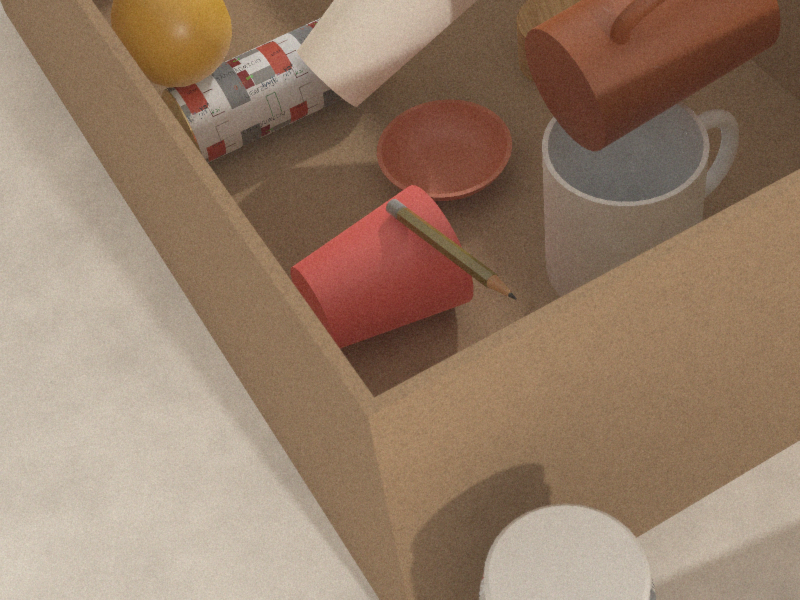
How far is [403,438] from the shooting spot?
53.8 cm

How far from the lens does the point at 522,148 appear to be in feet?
2.922

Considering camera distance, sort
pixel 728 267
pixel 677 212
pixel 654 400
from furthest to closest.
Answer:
pixel 677 212, pixel 654 400, pixel 728 267

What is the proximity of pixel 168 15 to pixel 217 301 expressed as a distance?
197 millimetres

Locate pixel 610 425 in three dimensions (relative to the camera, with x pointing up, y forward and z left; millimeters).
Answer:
(-55, 619, -92)

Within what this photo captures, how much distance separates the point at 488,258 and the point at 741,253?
0.902 ft

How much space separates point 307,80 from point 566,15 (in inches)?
8.83

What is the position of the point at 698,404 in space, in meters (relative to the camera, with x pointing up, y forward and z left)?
(-0.048, 0.651, -0.138)

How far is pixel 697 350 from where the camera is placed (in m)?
0.614

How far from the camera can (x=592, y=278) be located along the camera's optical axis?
0.777 metres

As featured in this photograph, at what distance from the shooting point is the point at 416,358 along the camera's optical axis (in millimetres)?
798

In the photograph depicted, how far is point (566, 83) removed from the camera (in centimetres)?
72.5

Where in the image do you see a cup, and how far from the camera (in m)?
(382, 274), 0.759 m

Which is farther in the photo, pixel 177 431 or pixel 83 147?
pixel 83 147

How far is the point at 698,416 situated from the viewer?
66.0 cm

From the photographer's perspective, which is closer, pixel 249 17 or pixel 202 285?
pixel 202 285

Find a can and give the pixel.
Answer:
(250, 96)

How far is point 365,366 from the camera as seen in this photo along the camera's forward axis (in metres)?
0.798
